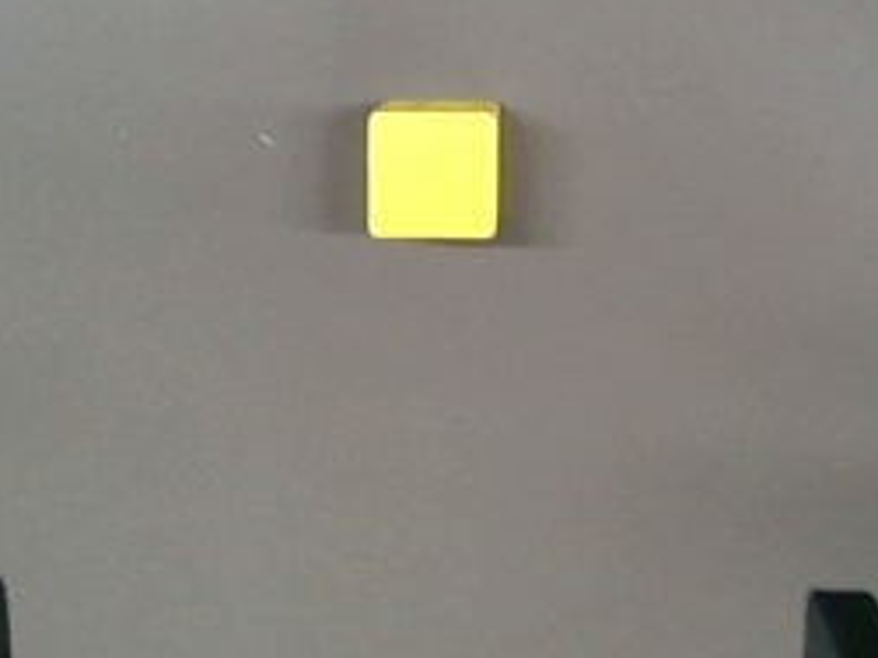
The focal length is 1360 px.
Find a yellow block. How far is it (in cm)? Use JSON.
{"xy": [435, 152], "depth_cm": 52.1}
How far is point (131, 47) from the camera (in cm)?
56.8
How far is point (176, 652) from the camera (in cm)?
60.1
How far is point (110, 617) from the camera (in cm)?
59.9
